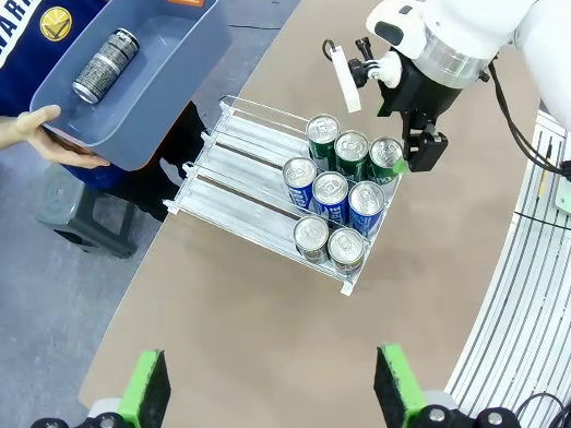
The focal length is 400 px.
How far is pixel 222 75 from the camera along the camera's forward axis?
1.968 m

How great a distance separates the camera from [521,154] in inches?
26.36

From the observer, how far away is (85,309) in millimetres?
1650

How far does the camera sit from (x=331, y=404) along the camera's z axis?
596 mm

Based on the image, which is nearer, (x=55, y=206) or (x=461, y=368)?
(x=461, y=368)

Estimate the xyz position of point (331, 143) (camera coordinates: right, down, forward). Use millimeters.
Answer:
(69, -106, 584)

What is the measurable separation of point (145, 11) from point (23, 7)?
8.59 inches

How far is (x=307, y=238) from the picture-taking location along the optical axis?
1.831 feet

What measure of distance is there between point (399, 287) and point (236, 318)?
0.284 metres

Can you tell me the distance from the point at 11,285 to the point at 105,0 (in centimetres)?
178.8

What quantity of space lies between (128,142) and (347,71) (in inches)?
12.15

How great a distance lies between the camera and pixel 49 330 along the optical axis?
1.637 metres

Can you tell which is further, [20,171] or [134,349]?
[20,171]

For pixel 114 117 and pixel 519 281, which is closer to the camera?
pixel 114 117

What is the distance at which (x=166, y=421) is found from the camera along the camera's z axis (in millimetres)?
624

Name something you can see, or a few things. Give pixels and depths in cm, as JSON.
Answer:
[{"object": "dispenser", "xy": [239, 180], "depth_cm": 73.5}]

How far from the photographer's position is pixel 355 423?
1.902 ft

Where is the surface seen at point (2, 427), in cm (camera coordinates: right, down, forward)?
(-151.7, 113.2, 148.9)
